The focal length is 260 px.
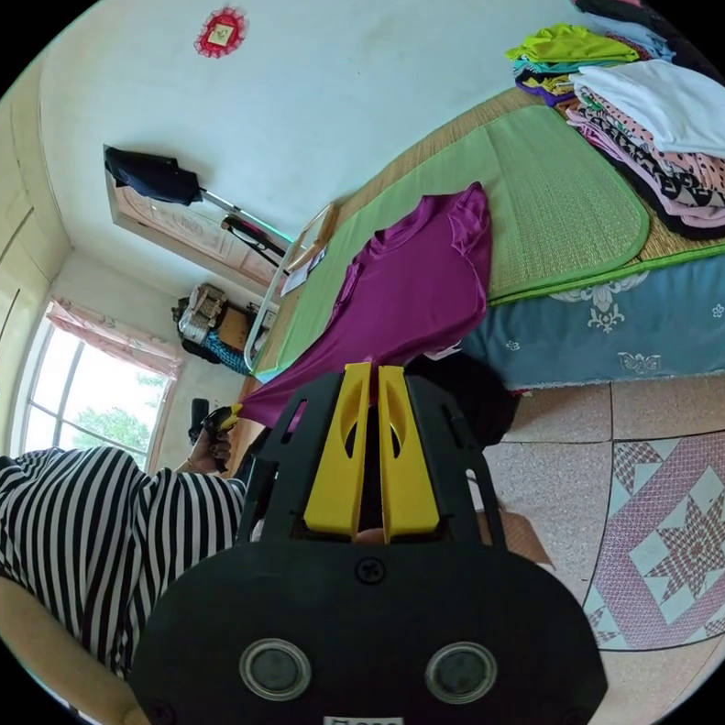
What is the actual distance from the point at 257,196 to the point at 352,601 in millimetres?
2438

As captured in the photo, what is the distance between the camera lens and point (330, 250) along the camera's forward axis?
1505mm

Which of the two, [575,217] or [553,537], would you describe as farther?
[553,537]

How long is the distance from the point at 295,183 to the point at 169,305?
3569mm

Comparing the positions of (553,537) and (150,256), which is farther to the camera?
(150,256)

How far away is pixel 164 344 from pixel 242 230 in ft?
9.514

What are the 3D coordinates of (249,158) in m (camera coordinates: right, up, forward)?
(-0.827, 1.485, 1.440)

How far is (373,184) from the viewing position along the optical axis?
55.77 inches

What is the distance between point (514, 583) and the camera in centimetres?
3.7

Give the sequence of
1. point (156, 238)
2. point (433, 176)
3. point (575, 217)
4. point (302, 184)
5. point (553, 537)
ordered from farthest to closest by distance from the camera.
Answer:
point (156, 238) → point (302, 184) → point (433, 176) → point (553, 537) → point (575, 217)

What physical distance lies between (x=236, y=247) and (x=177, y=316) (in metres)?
1.638

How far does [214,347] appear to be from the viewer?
364.9 cm

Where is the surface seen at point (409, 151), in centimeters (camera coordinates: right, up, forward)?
(25.8, 122.6, 120.1)

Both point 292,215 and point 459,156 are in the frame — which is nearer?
point 459,156

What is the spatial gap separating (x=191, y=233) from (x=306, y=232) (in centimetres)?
166.2

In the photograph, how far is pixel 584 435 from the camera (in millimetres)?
741

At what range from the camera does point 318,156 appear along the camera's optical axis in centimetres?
139.2

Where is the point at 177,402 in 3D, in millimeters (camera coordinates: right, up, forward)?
(-3277, -675, 3862)

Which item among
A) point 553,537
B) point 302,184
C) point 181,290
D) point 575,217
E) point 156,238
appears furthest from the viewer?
point 181,290

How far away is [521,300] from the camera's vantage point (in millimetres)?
428

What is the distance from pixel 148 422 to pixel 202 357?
5.129 feet

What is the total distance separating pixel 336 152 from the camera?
1.348 meters

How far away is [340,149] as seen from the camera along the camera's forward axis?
4.342ft
